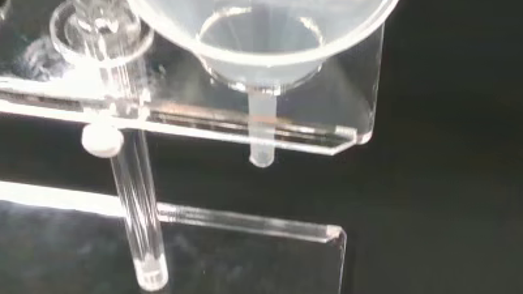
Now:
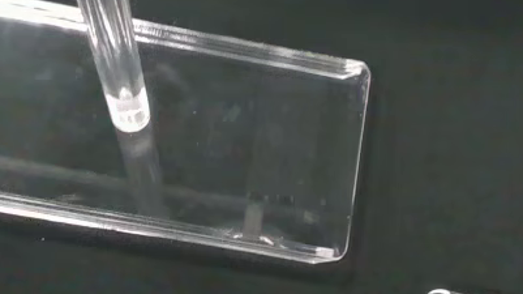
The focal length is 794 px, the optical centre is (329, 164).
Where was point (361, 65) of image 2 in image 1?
[339, 230]
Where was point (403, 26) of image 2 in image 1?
[372, 197]
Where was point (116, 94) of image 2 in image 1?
[142, 258]
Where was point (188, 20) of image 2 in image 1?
[199, 202]
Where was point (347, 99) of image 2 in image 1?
[328, 257]
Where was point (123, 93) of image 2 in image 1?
[147, 257]
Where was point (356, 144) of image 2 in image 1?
[336, 292]
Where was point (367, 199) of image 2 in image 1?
out of view
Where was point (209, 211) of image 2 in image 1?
out of view
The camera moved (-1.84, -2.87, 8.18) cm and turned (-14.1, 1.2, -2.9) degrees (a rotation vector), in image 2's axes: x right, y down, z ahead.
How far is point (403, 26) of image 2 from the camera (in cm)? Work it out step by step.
In image 1: (372, 197)
Lens distortion: small
Corrected for the turn = (372, 197) rotated by (14.1, -1.2, 2.9) degrees = (359, 1)
Parallax in x = 359 - 403 = -44 px
Pixels from centre = 359 - 329 = 30 px
Depth = (focal length * move right - pixels from centre * move ahead) / parallax = (794 * (-1.84) - 30 * 8.18) / (-44) = (-1460.96 - 245.4) / (-44) = -1706.36 / (-44) = 38.8 cm
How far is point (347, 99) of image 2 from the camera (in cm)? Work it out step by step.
In image 1: (328, 257)
Lens distortion: small
Corrected for the turn = (328, 257) rotated by (14.1, -1.2, 2.9) degrees = (312, 60)
Parallax in y = 60 - 99 = -39 px
Pixels from centre = 60 - 164 = -104 px
Depth = (focal length * move down - pixels from centre * move ahead) / parallax = (794 * (-2.87) - (-104) * 8.18) / (-39) = (-2278.78 - (-850.72)) / (-39) = -1428.06 / (-39) = 36.6 cm
